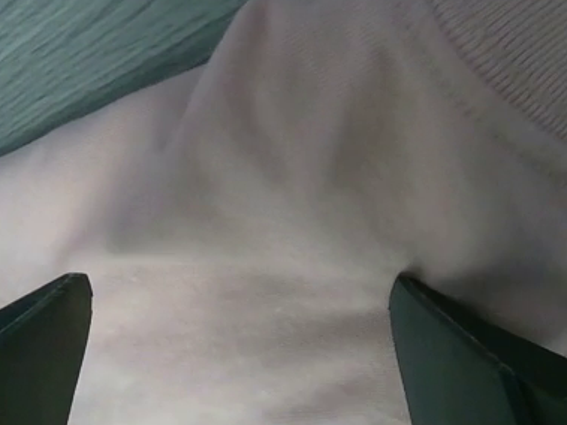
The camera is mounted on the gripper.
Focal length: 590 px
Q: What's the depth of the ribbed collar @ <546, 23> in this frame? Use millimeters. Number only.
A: 94
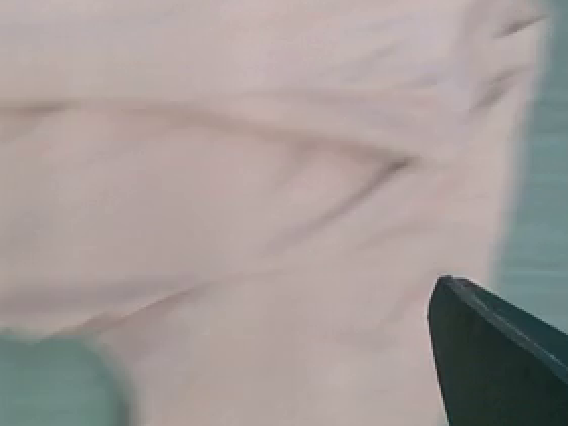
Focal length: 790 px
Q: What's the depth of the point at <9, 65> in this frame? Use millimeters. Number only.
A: 421
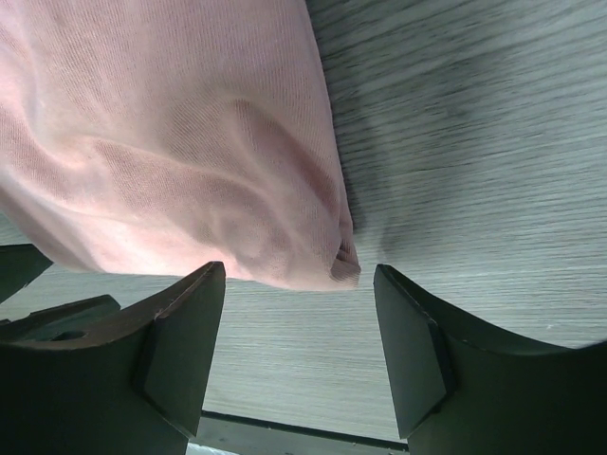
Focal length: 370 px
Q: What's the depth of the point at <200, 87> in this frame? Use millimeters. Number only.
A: 97
